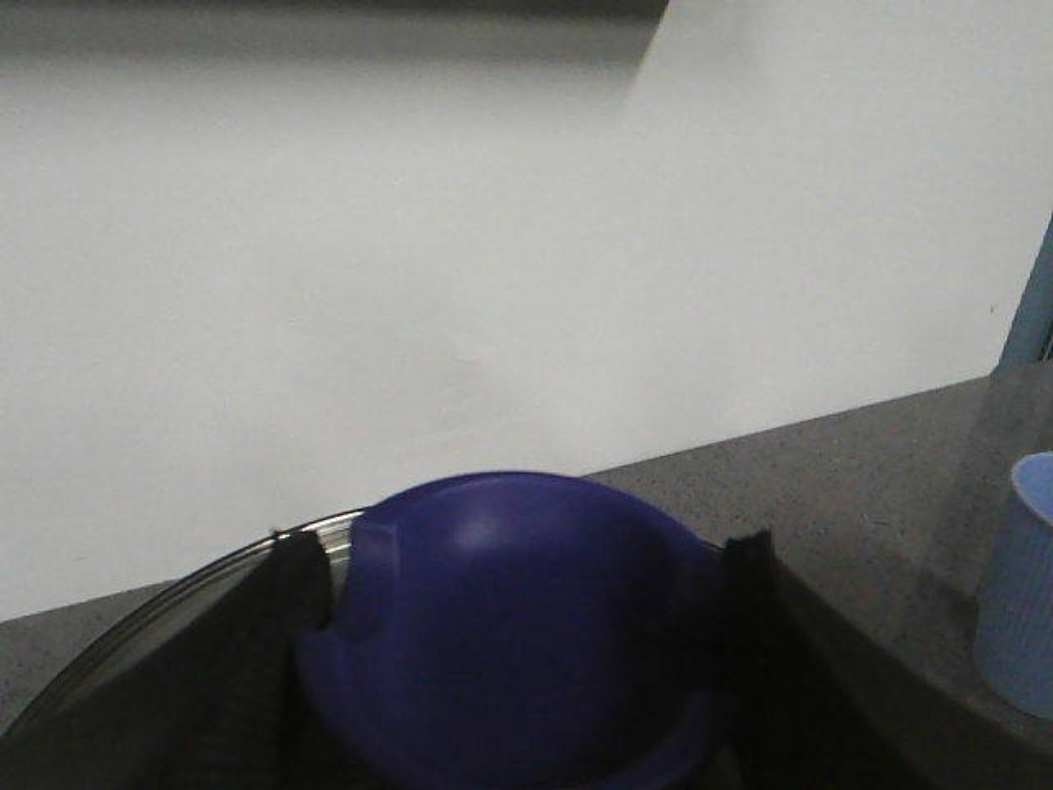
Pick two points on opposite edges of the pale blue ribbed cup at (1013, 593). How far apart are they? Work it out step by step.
True size ≈ 11.2 cm
Endpoints: (1013, 466), (1013, 705)
Size in pixels = 705 - 466 = 239 px
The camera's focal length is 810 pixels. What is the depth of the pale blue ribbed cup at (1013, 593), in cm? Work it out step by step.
Distance = focal length * true size / size in pixels = 810 * 11.2 / 239 = 38.0 cm
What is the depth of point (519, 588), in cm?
11.9
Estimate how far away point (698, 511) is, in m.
0.489
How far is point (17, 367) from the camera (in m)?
0.334
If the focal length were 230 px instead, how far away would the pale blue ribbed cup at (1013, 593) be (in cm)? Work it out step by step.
Distance = focal length * true size / size in pixels = 230 * 11.2 / 239 = 10.8 cm
